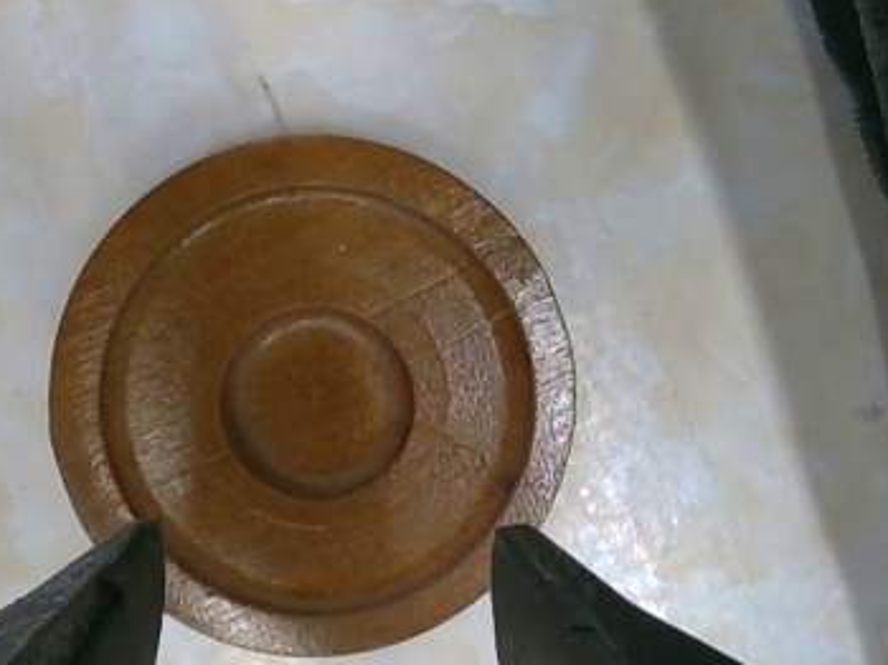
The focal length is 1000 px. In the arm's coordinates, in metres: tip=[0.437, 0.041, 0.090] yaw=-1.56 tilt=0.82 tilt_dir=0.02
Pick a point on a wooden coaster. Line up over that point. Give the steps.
Wooden coaster: pixel (315, 356)
Where the gripper would land: (332, 488)
Error right in the picture ≈ -0.004 m
Error up in the picture ≈ 0.028 m
Picture right, in the arm's axes = (cos(yaw), sin(yaw)) = (cos(-1.56), sin(-1.56)) = (0.011, -1.000)
Picture up, in the arm's axes = (-sin(yaw), cos(yaw)) = (1.000, 0.011)
Move = error right × picture right + error up × picture up = -0.004 × (0.011, -1.000) + 0.028 × (1.000, 0.011) = (0.028, 0.004) m
New position = tip + move = (0.437, 0.041) + (0.028, 0.004) = (0.465, 0.045) m
Distance to move = √(0.028² + 0.004²) = 0.028 m
Lined up before the move (within 0.02 m)? 0.028 ≥ 0.02, so no
